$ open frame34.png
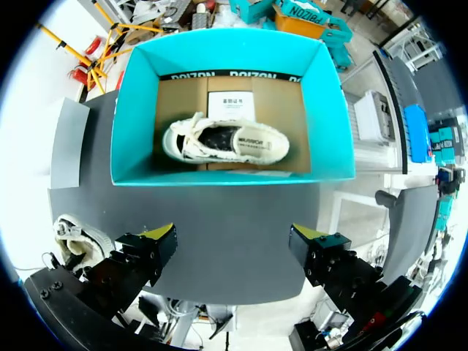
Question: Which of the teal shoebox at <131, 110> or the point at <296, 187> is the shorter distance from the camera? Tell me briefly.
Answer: the teal shoebox at <131, 110>

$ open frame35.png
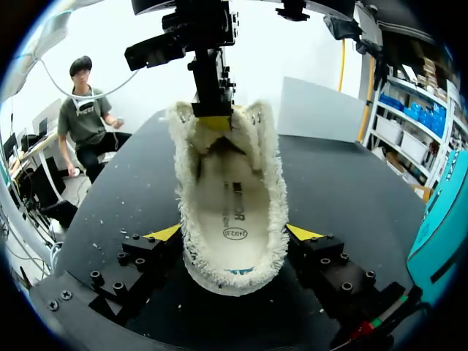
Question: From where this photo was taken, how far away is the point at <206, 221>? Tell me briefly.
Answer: Estimated at 11.7 cm.

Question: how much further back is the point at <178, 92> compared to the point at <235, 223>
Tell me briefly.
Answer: 120.6 cm.

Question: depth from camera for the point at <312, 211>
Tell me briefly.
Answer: Its depth is about 15.5 cm.

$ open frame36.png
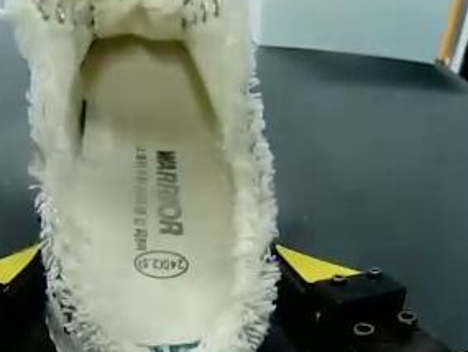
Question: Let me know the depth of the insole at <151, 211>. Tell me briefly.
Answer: Approximately 12.7 cm.

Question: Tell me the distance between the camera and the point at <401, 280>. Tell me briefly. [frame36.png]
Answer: Roughly 14.8 cm from the viewpoint.

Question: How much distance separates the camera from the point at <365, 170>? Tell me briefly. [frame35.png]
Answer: It's 24.2 cm away.

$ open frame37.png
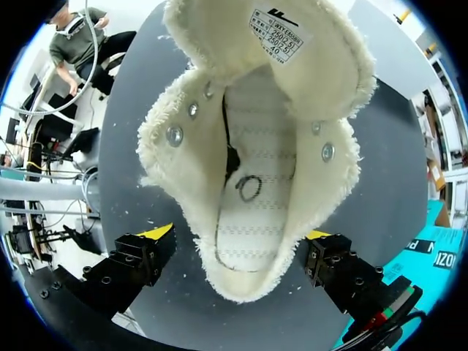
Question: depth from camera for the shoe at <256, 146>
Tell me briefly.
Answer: 14.6 cm, roughly.

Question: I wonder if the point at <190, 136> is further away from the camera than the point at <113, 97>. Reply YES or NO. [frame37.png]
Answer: NO

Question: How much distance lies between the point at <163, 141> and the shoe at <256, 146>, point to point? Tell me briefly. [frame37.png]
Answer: roughly 9.9 cm

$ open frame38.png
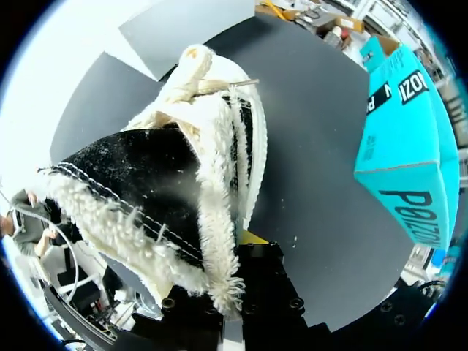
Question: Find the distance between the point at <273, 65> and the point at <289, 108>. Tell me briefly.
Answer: I get 9.0 cm.

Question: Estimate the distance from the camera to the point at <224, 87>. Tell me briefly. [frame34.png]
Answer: Around 34.5 cm.

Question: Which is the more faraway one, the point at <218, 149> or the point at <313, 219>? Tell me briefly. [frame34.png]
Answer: That would be the point at <313, 219>.

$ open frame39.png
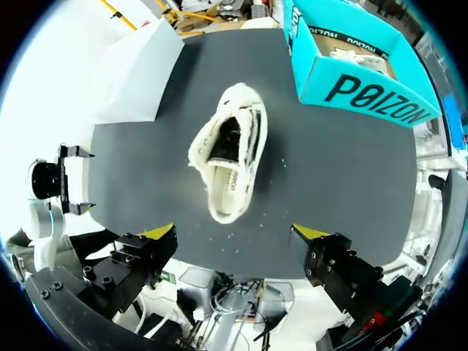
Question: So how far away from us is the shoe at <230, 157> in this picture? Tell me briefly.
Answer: Roughly 24.2 cm.

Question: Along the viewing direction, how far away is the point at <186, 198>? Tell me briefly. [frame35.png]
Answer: Estimated at 9.8 cm.

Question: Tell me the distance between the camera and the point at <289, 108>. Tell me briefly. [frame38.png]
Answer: About 20.4 cm.

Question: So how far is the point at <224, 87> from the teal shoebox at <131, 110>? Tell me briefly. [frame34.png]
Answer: I'd say 22.8 cm.

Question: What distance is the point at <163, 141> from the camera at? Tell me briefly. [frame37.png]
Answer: It's about 6.2 cm away.

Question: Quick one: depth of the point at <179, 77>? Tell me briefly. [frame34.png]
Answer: The depth is 32.9 cm.

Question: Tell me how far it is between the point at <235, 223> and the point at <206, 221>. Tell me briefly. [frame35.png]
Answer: It's about 2.3 cm.

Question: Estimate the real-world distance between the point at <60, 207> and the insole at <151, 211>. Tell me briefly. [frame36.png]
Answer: Roughly 4.3 cm in a straight line.

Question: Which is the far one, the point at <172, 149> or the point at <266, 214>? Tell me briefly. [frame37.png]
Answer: I'd go with the point at <266, 214>.

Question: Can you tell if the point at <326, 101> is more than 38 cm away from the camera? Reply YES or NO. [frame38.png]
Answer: NO

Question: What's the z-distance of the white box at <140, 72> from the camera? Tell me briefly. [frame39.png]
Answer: Roughly 25.4 cm from the viewpoint.

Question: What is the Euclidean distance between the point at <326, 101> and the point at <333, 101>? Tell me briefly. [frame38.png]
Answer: Estimated: 1.5 cm.

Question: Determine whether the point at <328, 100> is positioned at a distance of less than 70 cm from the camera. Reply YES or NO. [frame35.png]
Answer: YES

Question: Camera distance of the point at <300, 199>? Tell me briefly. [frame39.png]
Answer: Maybe 28.5 cm.

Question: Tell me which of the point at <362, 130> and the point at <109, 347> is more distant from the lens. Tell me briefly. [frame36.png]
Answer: I'd go with the point at <362, 130>.

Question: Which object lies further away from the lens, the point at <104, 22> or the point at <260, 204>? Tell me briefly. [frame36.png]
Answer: Probably the point at <104, 22>.

